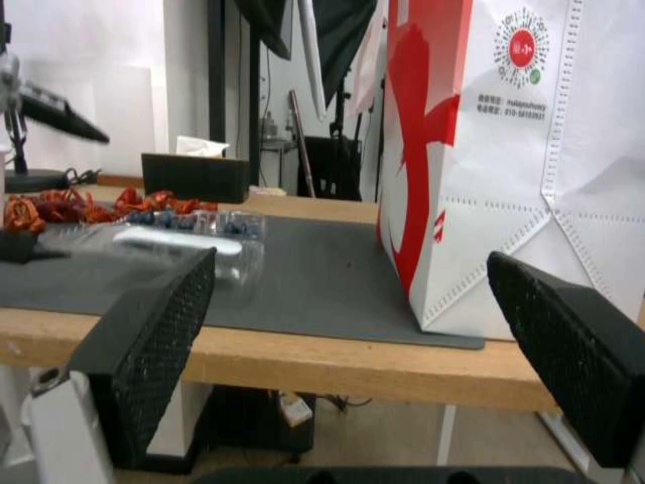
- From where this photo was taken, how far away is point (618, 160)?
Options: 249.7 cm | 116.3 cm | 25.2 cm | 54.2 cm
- 25.2 cm
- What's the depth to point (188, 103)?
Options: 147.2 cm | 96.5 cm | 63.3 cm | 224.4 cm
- 96.5 cm
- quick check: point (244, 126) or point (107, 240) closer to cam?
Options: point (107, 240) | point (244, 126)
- point (107, 240)
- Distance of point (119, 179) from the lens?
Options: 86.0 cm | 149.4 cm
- 86.0 cm
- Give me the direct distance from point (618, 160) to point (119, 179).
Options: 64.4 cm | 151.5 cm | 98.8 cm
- 98.8 cm
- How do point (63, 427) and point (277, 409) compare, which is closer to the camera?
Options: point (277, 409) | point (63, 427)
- point (63, 427)
